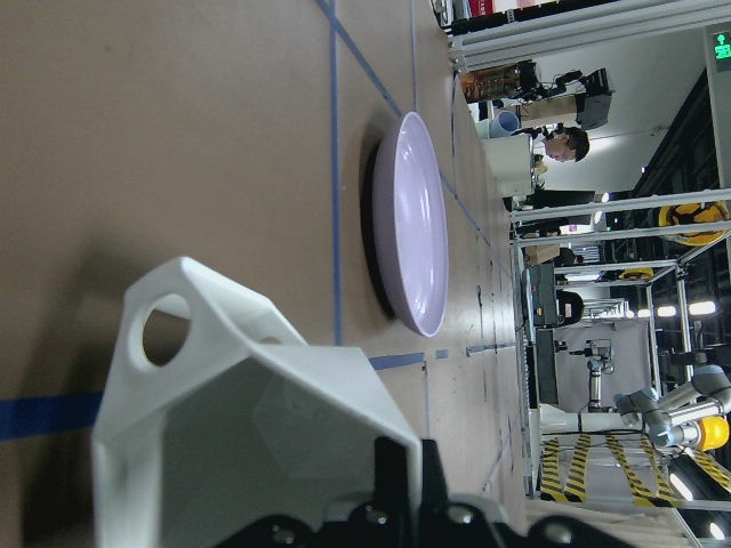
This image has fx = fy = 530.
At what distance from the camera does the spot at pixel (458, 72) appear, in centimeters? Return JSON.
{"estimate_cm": 84.8}
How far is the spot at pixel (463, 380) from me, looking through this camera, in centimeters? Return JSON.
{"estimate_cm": 77.2}
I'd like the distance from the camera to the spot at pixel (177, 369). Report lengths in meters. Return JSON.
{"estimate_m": 0.138}
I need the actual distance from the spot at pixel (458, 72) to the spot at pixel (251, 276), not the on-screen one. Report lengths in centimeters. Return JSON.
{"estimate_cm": 71.2}
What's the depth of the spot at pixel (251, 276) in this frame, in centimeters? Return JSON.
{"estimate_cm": 24.5}
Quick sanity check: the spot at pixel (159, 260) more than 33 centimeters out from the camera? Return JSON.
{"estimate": false}
